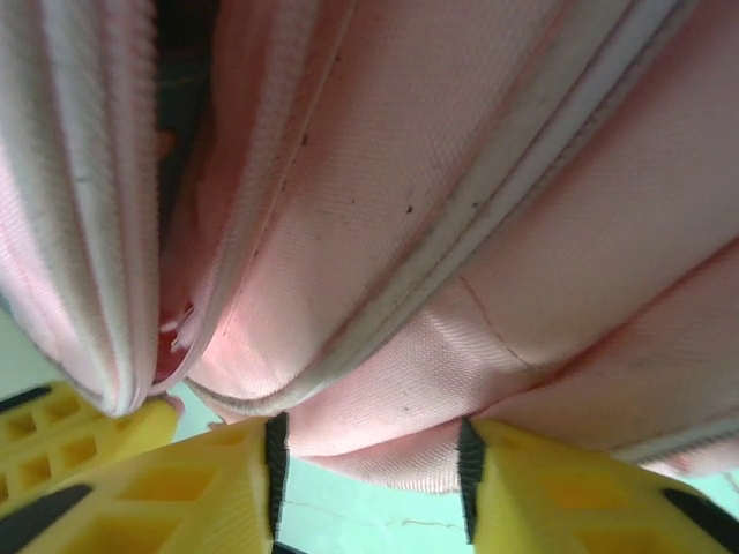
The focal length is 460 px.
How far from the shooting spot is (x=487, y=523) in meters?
0.074

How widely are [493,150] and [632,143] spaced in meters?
0.019

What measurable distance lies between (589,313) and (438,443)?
4.9 cm

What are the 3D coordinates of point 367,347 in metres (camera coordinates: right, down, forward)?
(0.000, 0.014, 0.092)

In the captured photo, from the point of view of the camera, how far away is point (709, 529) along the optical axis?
5.6 cm

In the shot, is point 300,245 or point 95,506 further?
point 300,245

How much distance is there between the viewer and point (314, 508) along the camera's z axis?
0.325m

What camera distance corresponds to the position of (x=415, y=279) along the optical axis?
0.250ft

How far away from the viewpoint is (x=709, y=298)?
67mm

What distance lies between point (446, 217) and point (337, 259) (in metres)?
0.025

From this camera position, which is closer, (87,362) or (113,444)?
(87,362)

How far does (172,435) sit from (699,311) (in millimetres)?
169

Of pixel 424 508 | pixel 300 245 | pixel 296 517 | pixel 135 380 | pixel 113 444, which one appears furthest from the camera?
pixel 296 517

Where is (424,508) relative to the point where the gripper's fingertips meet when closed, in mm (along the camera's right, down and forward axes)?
(29, 91, 149)

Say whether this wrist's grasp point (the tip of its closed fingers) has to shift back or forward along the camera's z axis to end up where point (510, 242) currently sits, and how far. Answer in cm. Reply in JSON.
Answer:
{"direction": "back", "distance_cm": 2.0}

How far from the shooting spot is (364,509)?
11.13 inches

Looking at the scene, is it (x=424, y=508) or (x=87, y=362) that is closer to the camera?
(x=87, y=362)

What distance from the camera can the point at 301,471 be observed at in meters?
0.313

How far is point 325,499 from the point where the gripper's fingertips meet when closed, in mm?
248

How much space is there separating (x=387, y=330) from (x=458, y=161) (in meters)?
0.037

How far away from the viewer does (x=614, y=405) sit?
2.97 inches

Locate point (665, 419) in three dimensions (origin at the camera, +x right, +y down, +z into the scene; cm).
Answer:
(4.8, 2.3, 7.2)

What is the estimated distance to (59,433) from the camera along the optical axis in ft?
0.484

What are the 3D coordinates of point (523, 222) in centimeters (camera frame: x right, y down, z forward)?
(2.5, -0.9, 7.2)

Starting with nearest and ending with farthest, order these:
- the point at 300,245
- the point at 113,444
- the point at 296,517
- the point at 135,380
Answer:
the point at 300,245, the point at 135,380, the point at 113,444, the point at 296,517

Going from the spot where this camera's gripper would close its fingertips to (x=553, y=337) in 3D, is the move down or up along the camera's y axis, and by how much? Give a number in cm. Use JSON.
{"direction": "up", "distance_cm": 2.3}

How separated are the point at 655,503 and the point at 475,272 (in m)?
0.042
